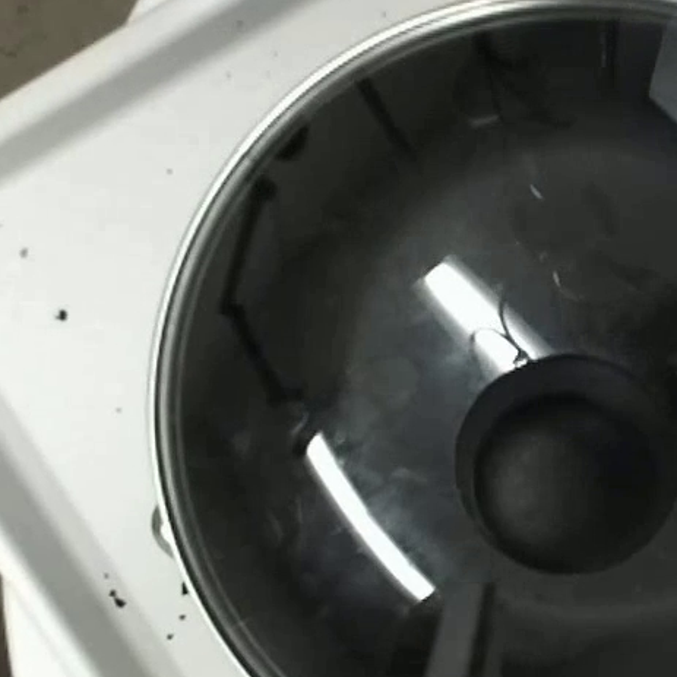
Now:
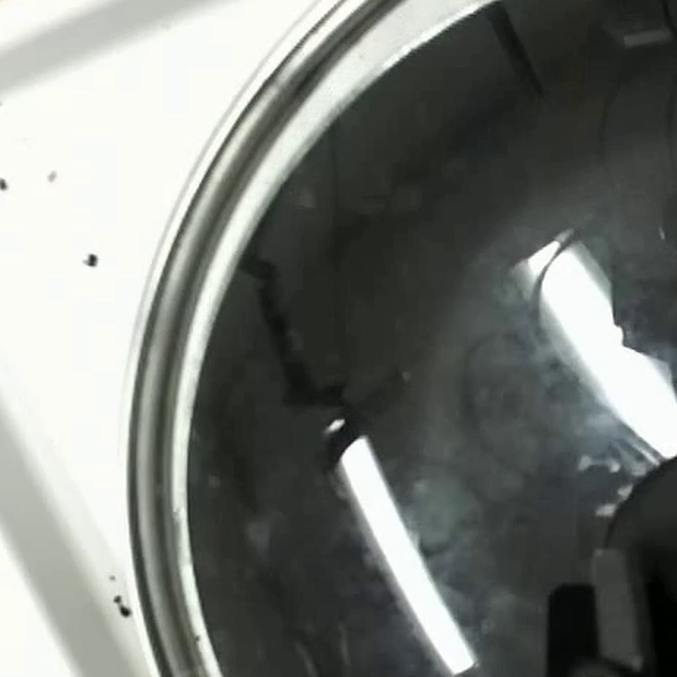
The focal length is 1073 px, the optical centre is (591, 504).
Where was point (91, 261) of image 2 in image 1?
[61, 316]
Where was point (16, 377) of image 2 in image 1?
[13, 420]
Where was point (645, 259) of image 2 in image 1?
[505, 257]
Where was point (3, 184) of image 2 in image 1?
out of view
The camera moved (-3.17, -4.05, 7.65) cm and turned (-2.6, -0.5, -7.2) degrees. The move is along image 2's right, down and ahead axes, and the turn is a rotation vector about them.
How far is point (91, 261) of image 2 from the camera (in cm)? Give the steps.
In image 1: (61, 316)
Lens distortion: small
Corrected for the turn = (61, 316) rotated by (2.6, 0.5, 7.2) degrees = (98, 201)
Shift in y = 201 - 261 = -60 px
Pixels from centre = 201 - 504 = -303 px
Depth = (focal length · move down - pixels from centre · move ahead) / shift = (1073 · (-4.05) - (-303) · 7.65) / (-60) = (-4345.65 - (-2317.95)) / (-60) = -2027.7 / (-60) = 33.8 cm
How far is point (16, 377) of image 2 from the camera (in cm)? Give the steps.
In image 1: (13, 420)
Lens distortion: small
Corrected for the turn = (13, 420) rotated by (2.6, 0.5, 7.2) degrees = (40, 300)
Shift in y = 300 - 377 = -77 px
Pixels from centre = 300 - 504 = -204 px
Depth = (focal length · move down - pixels from centre · move ahead) / shift = (1073 · (-4.05) - (-204) · 7.65) / (-77) = (-4345.65 - (-1560.6)) / (-77) = -2785.05 / (-77) = 36.2 cm
